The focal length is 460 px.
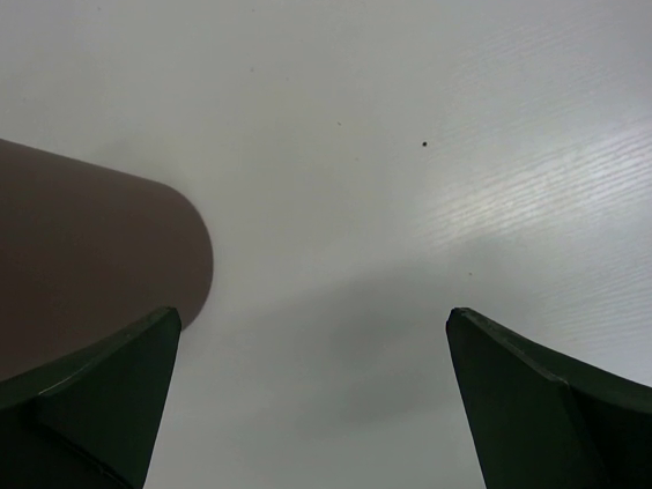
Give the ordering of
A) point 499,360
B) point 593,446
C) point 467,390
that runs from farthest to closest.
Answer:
1. point 467,390
2. point 499,360
3. point 593,446

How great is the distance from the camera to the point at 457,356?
0.141 meters

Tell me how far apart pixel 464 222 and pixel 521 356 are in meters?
0.260

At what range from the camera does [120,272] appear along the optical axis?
292mm

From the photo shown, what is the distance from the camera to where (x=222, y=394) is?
1.356ft

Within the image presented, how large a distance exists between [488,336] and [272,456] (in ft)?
1.116

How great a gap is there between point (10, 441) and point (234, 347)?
349mm

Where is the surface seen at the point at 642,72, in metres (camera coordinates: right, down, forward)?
(0.215, -0.117, 0.310)

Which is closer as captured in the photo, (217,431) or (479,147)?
(479,147)

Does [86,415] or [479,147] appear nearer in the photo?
[86,415]

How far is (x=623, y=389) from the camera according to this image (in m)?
0.080

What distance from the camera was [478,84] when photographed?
343 millimetres

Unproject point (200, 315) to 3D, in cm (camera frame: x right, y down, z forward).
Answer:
(-11.6, 6.6, 42.0)

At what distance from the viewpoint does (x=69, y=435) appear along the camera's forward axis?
0.273 feet

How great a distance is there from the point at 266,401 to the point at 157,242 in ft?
0.560

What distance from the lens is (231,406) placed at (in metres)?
0.411

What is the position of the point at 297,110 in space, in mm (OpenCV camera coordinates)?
(-24, -114, 389)

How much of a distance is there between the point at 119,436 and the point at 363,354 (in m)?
0.283

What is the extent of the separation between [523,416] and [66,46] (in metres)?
0.544

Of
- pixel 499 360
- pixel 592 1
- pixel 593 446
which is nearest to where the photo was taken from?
pixel 593 446

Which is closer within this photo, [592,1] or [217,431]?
[592,1]

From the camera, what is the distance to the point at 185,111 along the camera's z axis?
16.69 inches

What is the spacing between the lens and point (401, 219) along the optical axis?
1.186ft
